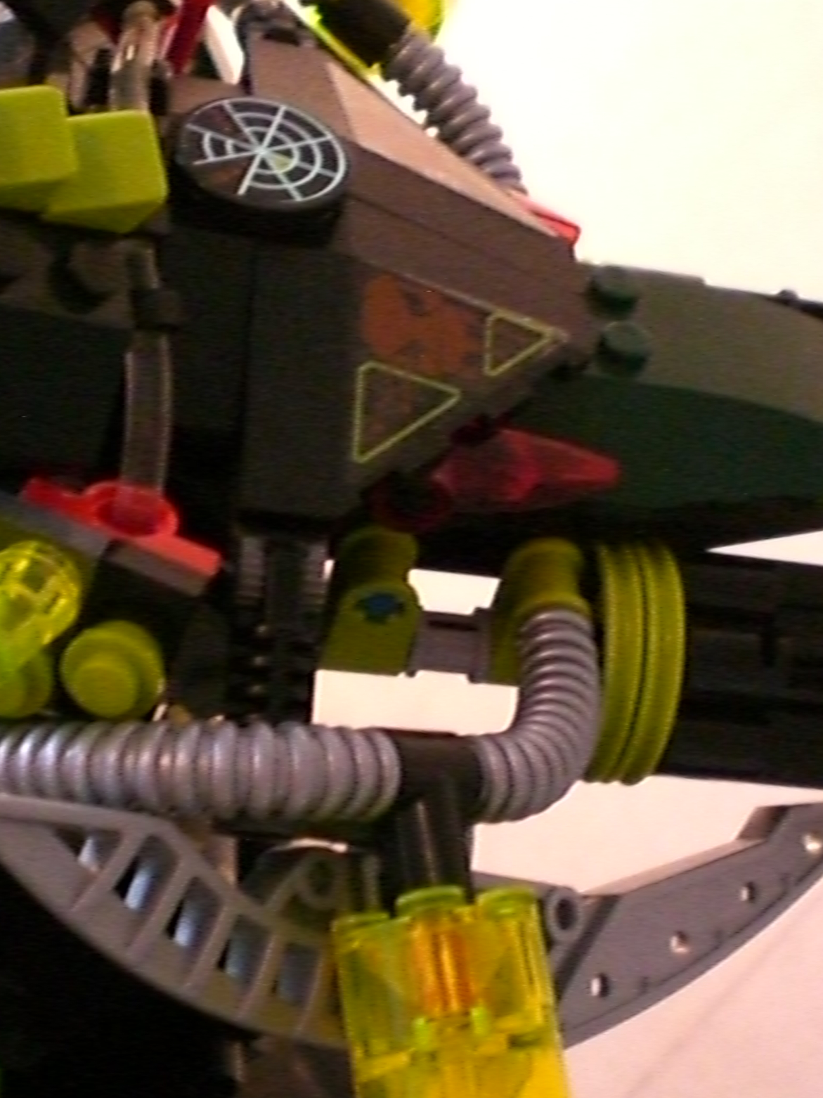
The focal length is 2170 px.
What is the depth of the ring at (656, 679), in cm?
21.6
